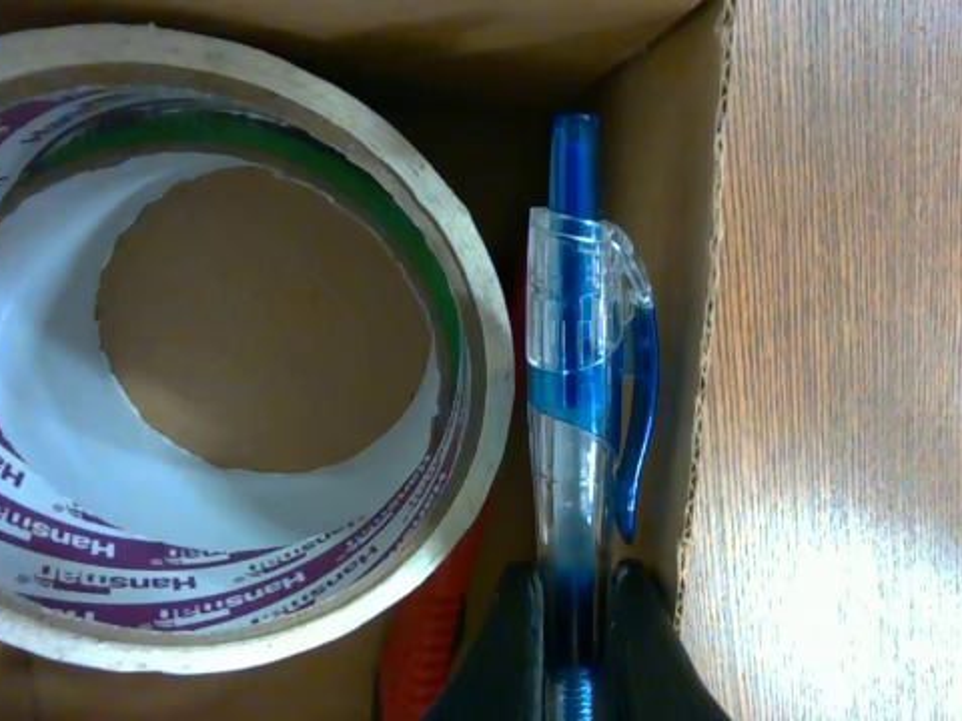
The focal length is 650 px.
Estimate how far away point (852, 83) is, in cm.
17.8
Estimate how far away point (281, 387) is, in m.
0.17
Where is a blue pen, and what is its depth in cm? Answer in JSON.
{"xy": [576, 287], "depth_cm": 8.1}
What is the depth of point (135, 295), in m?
0.15
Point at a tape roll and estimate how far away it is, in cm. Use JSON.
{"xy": [109, 599], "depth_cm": 10.2}
